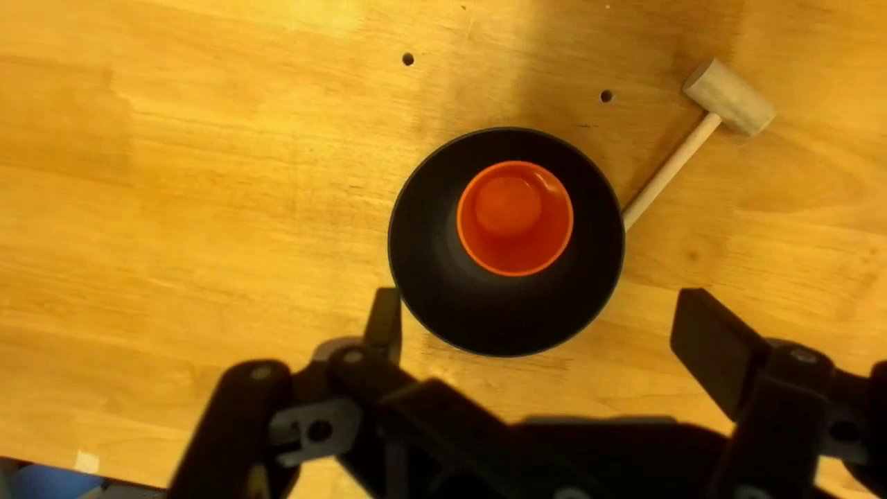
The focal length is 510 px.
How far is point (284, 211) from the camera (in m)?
0.444
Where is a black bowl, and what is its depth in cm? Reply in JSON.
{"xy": [484, 312], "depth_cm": 43.0}
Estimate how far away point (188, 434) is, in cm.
50.4
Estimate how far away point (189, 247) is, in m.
0.459
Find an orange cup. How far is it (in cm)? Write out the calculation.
Location: (508, 208)
Endpoints: (457, 218), (573, 218)
Size in the image = 573 - 457 = 116 px
Physical size ~ 9.2 cm
Depth = focal length * physical size / size in the image = 510 * 9.2 / 116 = 40.4 cm
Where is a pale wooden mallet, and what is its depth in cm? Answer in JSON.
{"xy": [731, 96], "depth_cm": 36.9}
